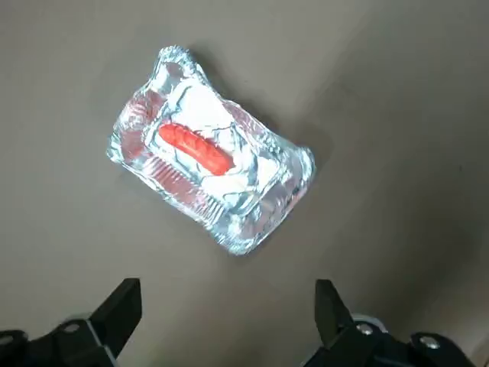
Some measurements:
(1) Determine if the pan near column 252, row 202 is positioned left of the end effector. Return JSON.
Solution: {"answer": false}
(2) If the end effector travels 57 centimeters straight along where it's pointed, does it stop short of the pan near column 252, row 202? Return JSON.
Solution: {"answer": false}
